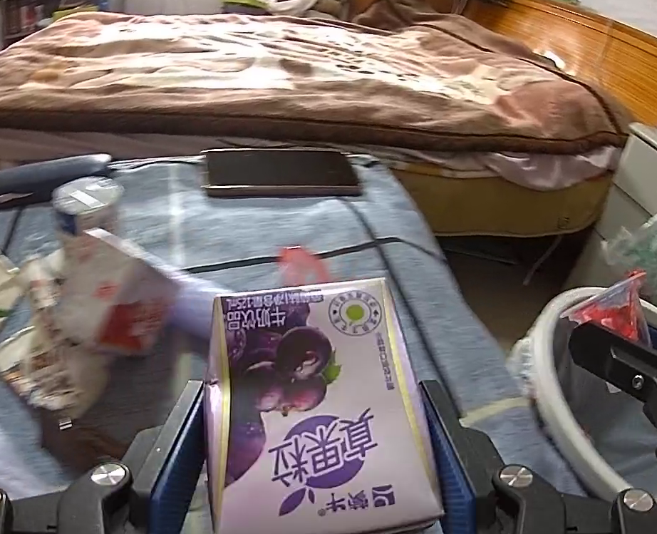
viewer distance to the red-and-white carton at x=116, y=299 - 19 centimeters
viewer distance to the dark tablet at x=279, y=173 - 43 centimeters
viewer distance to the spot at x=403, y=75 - 124 centimeters
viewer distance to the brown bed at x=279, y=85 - 92 centimeters
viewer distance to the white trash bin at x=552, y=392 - 26 centimeters
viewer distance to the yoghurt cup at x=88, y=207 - 26 centimeters
